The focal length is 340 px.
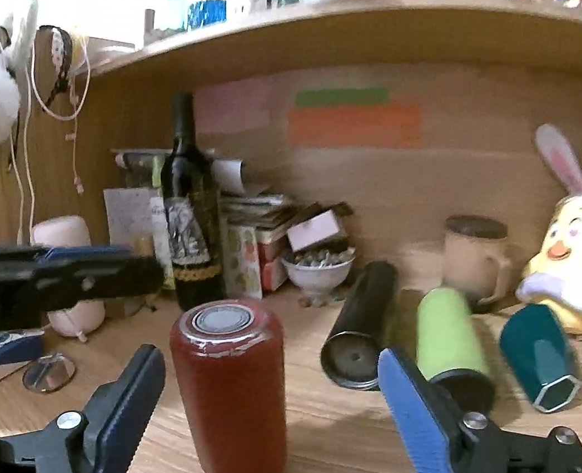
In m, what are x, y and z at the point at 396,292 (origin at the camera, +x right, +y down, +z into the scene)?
(0.124, 0.064, 0.387)

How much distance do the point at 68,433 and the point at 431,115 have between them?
1.718 ft

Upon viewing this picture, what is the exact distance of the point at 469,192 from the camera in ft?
1.51

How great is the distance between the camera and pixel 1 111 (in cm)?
27.2

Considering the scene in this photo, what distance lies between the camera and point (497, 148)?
1.399ft

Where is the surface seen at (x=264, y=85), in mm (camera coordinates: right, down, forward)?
(-40, -254, 536)

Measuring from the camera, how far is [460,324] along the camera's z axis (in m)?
0.28

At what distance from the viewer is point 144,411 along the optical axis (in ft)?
0.29

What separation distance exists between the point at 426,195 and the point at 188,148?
0.34 metres

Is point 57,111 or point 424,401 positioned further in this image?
point 57,111

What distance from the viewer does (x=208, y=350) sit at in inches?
5.84

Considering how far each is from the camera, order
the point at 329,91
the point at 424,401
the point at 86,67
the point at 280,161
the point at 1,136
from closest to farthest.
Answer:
the point at 424,401, the point at 1,136, the point at 86,67, the point at 329,91, the point at 280,161

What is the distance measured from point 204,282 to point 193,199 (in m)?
0.11

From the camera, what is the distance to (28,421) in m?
0.22

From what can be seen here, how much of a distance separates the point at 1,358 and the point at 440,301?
1.656 feet

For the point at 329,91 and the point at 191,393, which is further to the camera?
the point at 329,91

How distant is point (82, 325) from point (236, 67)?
0.42 m

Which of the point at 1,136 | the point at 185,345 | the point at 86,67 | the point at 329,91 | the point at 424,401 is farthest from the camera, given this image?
the point at 329,91

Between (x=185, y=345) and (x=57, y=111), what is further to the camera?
(x=57, y=111)

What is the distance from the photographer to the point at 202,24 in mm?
347

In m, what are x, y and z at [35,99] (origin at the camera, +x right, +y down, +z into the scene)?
(-0.346, -0.201, 0.351)

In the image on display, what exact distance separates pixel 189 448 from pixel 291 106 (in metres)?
0.49

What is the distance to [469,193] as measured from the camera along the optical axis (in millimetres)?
460
